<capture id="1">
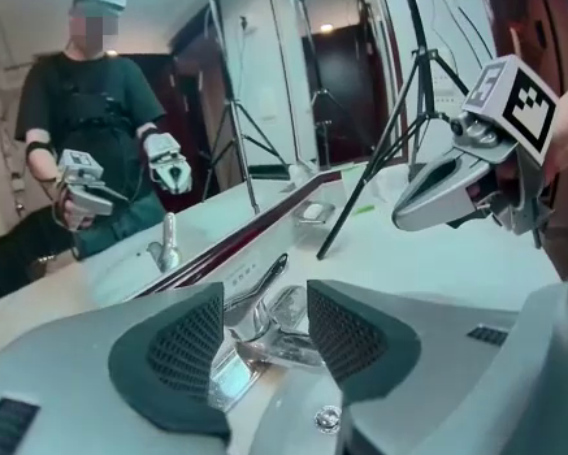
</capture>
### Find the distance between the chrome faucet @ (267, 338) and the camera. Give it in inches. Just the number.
9.2

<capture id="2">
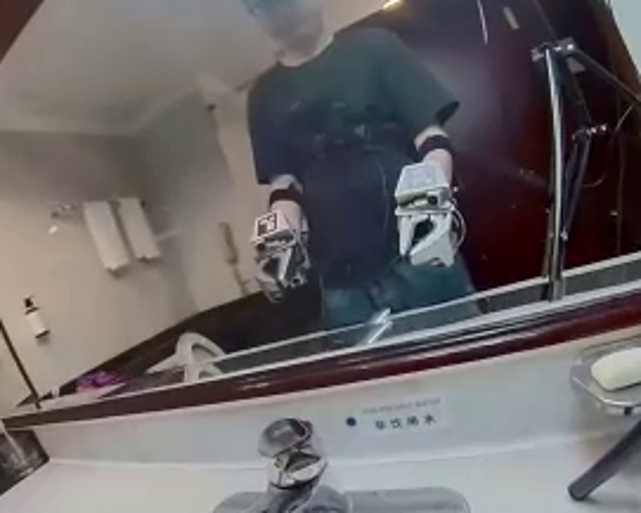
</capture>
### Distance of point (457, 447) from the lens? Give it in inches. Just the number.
12.9

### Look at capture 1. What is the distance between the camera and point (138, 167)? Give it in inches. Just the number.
24.3

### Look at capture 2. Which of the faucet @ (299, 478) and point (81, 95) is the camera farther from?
point (81, 95)

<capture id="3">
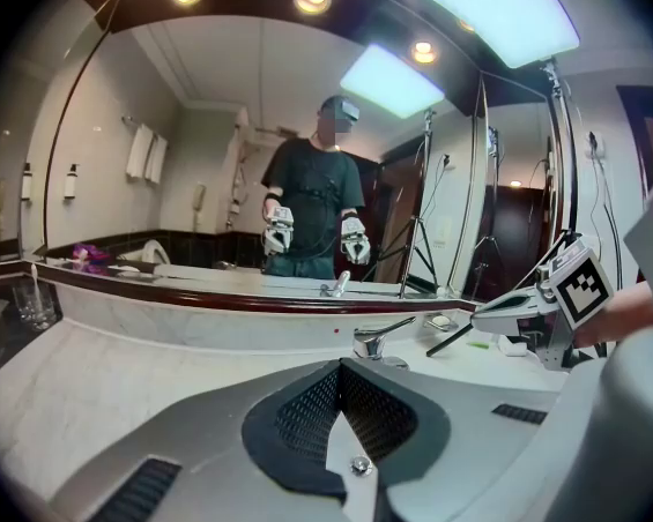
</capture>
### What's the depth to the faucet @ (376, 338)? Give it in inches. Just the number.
11.2

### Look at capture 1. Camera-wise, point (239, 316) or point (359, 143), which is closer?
point (239, 316)

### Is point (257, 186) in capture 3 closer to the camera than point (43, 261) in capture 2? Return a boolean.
False

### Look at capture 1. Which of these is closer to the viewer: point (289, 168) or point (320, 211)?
point (320, 211)

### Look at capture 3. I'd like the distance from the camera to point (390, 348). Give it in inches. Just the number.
16.7

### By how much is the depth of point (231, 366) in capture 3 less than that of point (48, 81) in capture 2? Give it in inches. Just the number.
45.6

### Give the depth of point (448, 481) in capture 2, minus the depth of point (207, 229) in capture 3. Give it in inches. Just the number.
-47.6

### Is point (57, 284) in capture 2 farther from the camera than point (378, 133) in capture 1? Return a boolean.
True

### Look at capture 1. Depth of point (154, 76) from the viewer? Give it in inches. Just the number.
42.0

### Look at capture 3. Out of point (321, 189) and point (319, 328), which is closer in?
point (319, 328)

